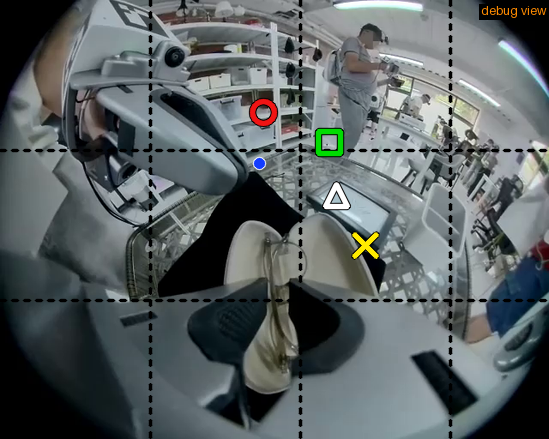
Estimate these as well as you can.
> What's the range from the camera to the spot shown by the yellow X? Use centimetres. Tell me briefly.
Close to 19 centimeters.
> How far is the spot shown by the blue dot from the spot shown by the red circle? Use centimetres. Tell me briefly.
Somewhere around 186 centimeters.
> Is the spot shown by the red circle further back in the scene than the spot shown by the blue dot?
yes
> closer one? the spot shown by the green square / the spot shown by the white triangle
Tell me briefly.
The spot shown by the white triangle is closest.
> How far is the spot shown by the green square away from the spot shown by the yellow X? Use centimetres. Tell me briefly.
They're about 275 centimeters apart.
